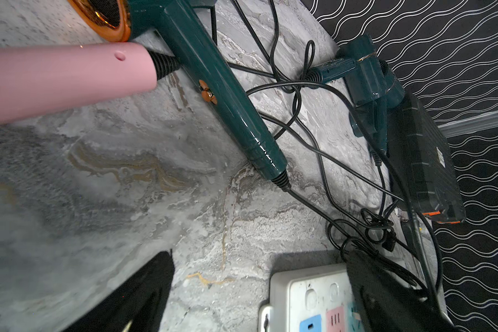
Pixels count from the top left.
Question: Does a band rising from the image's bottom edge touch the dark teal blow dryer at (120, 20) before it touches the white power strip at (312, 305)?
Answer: no

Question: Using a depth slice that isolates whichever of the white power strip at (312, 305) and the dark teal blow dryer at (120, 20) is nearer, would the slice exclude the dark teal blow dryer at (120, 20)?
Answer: no

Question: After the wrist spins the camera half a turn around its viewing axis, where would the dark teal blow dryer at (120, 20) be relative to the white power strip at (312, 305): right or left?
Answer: right

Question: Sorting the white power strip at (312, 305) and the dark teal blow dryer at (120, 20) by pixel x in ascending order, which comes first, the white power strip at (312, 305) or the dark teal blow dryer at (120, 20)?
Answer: the dark teal blow dryer

